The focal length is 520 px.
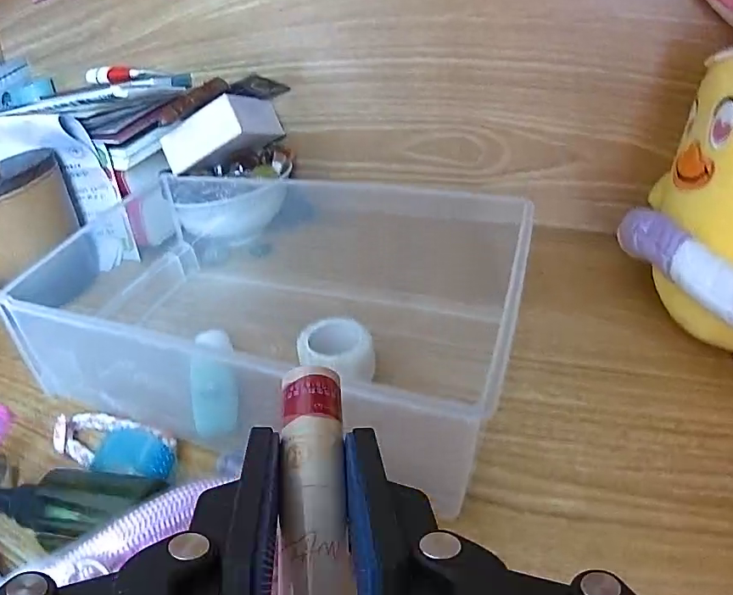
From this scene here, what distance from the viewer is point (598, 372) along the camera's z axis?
0.876ft

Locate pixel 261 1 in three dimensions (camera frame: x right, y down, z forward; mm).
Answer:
(-78, -240, 368)

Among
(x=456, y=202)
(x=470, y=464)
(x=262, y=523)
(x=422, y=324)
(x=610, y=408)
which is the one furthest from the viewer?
(x=422, y=324)

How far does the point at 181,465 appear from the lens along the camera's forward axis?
0.770ft

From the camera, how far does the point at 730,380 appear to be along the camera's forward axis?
0.25 metres

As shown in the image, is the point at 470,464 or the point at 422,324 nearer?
the point at 470,464

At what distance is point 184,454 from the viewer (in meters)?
0.24

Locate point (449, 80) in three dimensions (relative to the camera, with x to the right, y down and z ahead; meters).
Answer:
(0.064, -0.161, 0.365)

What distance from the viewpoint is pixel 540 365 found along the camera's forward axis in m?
0.28

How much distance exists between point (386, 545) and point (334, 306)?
0.848 feet

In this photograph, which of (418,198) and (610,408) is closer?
(610,408)

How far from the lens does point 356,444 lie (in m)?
0.11

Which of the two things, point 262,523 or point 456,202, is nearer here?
point 262,523

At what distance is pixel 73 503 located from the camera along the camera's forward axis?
0.563ft

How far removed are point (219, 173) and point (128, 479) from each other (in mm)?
269

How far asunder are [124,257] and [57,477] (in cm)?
18.2

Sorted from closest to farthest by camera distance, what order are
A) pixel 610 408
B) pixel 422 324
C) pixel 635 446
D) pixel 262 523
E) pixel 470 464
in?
pixel 262 523, pixel 470 464, pixel 635 446, pixel 610 408, pixel 422 324

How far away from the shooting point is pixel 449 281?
320 mm

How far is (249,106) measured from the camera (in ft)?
1.25

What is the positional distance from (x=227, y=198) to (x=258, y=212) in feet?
0.08

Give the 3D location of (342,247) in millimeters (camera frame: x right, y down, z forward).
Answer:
(-15, -32, 334)

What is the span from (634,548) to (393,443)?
0.379 feet

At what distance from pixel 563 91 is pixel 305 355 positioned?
0.861ft
